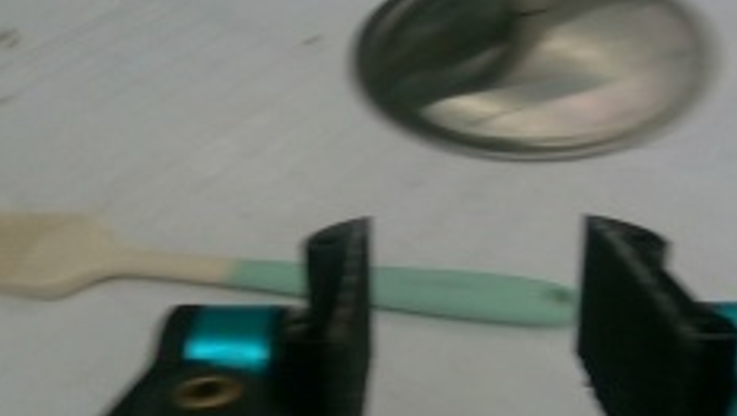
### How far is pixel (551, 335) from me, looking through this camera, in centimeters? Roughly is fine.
approx. 19 centimeters

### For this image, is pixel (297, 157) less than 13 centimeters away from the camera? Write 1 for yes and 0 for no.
0

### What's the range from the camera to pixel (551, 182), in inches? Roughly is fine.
approx. 9 inches

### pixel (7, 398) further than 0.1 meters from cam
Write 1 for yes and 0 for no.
1

